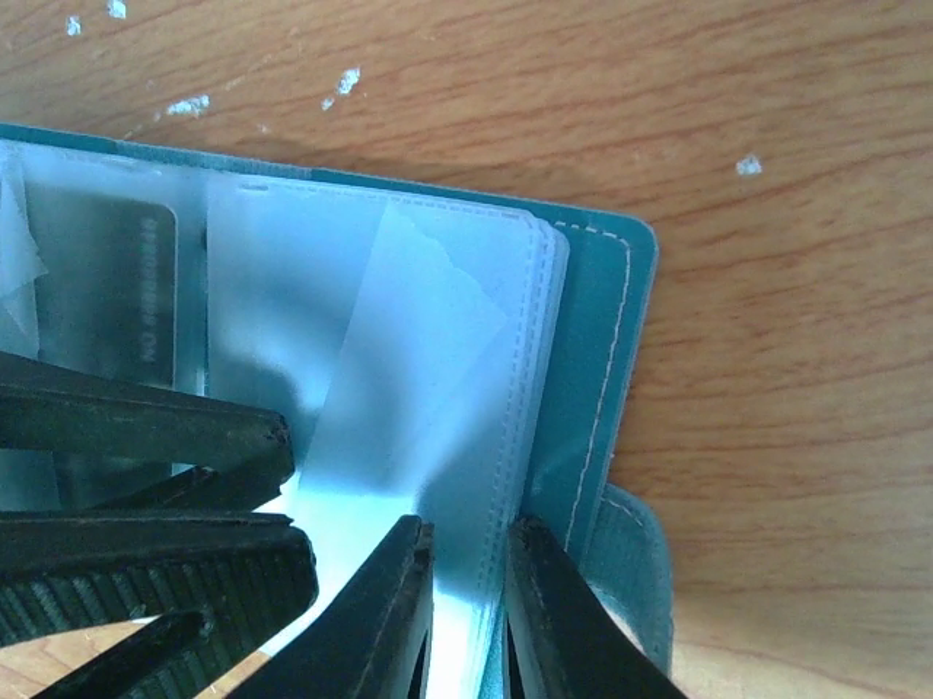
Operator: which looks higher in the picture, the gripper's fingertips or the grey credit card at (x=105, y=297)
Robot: The grey credit card at (x=105, y=297) is higher in the picture.
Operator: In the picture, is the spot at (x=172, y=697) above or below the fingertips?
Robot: The spot at (x=172, y=697) appears below the fingertips in the picture.
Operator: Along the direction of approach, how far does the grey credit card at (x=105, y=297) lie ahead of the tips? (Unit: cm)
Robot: 3.2 cm or so.
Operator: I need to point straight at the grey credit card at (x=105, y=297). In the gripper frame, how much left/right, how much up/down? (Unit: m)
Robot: Shift 0.073 m left and 0.030 m up.
